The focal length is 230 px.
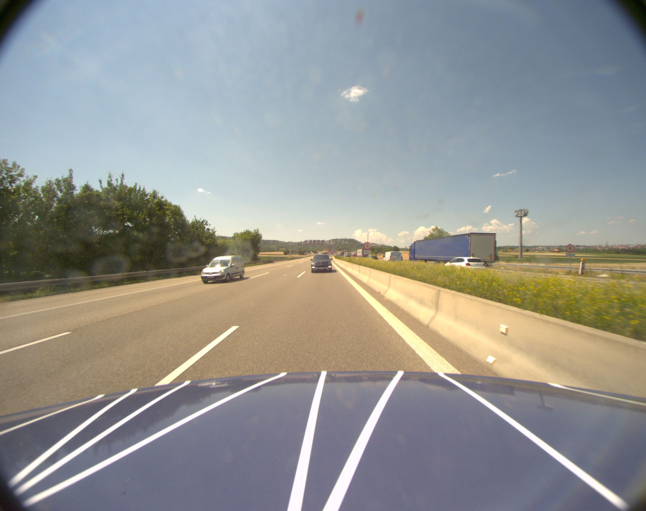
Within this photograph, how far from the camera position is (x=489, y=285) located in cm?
497

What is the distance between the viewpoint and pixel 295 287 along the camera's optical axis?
1215 cm

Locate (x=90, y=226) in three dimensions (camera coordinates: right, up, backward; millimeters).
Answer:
(-17539, 2356, -17038)

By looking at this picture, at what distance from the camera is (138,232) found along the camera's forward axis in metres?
20.7

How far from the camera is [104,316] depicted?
7.07 metres

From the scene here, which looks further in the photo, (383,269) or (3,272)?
(383,269)

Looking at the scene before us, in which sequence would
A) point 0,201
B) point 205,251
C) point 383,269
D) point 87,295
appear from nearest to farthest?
point 0,201 → point 383,269 → point 87,295 → point 205,251

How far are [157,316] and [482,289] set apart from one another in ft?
28.1

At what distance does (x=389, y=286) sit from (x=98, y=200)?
73.9 ft

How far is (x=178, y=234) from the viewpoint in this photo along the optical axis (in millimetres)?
26681

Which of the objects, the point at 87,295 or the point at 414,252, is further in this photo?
the point at 414,252

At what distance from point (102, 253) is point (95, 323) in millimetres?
14397

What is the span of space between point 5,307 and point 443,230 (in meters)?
57.6

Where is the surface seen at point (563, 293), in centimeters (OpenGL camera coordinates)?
(374, -56, -355)

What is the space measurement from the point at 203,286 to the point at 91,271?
10.1 meters

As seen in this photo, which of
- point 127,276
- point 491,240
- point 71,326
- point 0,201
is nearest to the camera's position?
point 0,201

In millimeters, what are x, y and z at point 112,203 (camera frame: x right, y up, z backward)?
(-17277, 4415, -18465)

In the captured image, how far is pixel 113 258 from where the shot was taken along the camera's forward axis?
17.5 meters

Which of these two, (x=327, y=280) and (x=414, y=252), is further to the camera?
(x=414, y=252)

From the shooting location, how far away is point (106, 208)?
17528 millimetres

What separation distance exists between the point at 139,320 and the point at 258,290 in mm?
5566

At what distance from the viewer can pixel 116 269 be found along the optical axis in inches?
720

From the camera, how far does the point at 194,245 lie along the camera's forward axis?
1237 inches
